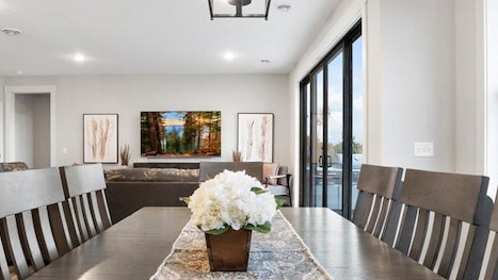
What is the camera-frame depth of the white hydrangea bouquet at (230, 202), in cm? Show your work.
Edges: (183, 200), (277, 200)
Actual size parallel to the image plane: about 24.2 cm
Size in the image = 277 - 183 = 94 px
Focal length: about 370 px
Distance from the camera = focal length * actual size / size in the image = 370 * 24.2 / 94 = 95.3 cm
